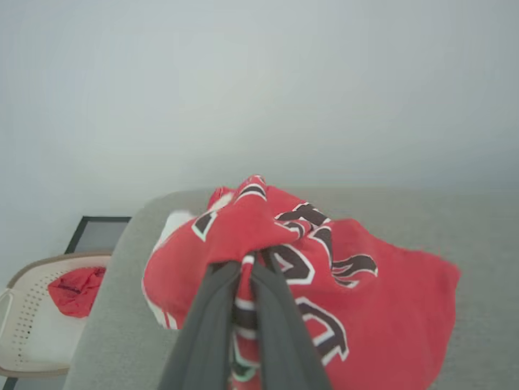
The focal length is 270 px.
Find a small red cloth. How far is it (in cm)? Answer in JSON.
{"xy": [74, 289], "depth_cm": 57.4}
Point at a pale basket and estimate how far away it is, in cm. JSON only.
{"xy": [0, 319], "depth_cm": 56.0}
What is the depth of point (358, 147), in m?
0.49
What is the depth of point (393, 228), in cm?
32.1
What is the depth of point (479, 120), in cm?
41.9
